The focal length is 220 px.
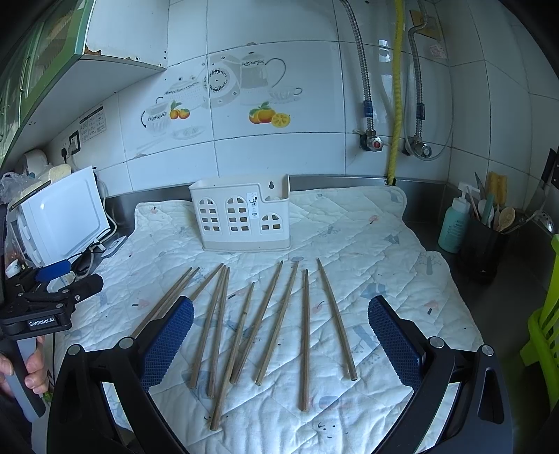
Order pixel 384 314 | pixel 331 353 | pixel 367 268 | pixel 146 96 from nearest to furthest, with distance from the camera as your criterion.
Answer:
pixel 384 314 → pixel 331 353 → pixel 367 268 → pixel 146 96

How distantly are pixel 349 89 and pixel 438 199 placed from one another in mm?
383

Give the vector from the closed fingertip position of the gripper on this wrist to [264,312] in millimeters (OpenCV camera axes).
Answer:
(-21, 72, 167)

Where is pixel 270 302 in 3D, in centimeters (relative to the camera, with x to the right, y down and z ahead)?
(-1.2, 9.8, 31.3)

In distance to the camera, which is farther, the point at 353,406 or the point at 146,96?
the point at 146,96

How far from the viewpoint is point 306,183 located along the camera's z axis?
0.53 m

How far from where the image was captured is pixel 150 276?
377 millimetres

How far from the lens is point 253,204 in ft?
1.28

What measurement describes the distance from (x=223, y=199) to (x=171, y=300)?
8.09 inches

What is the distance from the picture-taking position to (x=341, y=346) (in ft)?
0.76

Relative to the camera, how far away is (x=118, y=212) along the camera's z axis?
2.057ft

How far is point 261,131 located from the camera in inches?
19.05

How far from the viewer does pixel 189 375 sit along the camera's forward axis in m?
0.20

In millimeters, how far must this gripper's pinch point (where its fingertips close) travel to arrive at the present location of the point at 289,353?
148

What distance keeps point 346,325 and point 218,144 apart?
502 mm

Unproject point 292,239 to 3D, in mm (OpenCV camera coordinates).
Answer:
(31, 4, 472)

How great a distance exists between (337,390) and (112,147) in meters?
0.85

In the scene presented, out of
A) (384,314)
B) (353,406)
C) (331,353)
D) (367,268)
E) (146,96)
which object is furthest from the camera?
(146,96)

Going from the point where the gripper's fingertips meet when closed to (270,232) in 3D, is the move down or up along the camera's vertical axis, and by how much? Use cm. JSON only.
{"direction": "up", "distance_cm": 4.6}

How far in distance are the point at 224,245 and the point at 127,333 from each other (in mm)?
265

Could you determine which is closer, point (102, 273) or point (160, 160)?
point (102, 273)

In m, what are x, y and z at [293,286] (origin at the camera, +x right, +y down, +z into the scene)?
(0.024, 0.079, 0.339)

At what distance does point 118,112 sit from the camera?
45.5 cm

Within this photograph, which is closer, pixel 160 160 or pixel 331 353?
pixel 331 353

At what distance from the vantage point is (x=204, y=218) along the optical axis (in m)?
0.42

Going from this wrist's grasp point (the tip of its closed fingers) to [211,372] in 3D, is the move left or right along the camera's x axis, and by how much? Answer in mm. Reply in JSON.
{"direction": "left", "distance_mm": 81}

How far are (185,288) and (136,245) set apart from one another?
27.5cm
